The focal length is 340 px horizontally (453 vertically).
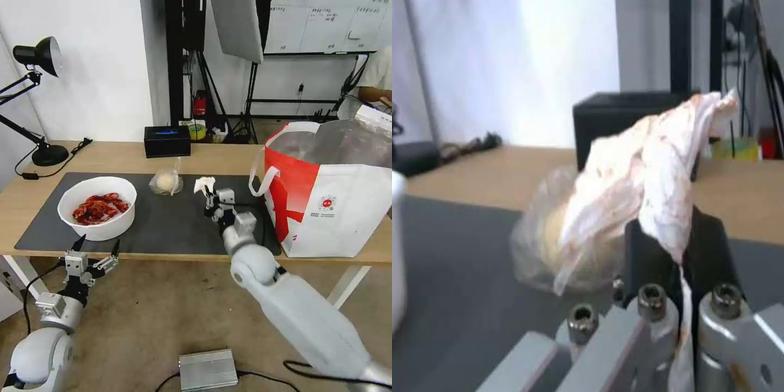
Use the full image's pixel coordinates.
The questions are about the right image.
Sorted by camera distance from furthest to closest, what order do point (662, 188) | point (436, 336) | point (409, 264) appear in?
1. point (409, 264)
2. point (436, 336)
3. point (662, 188)

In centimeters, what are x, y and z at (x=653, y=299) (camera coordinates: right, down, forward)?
(1.8, 2.1, 9.1)

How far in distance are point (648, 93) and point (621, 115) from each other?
0.317 feet

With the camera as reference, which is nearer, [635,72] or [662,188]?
[662,188]

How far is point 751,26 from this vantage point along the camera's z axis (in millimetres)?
2250

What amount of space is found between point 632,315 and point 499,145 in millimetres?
821

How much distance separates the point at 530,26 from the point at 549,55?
62 mm

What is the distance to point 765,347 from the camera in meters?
0.072

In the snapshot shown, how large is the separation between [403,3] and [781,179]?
87.5cm

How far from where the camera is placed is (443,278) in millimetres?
387

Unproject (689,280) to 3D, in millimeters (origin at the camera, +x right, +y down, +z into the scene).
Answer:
(31, 19, 103)

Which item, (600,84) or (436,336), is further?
(600,84)

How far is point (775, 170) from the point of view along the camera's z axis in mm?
524

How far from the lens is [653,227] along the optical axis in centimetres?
11.5

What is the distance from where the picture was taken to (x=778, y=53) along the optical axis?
2315 mm

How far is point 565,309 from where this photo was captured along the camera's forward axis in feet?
1.030

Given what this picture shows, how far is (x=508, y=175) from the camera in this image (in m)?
0.662
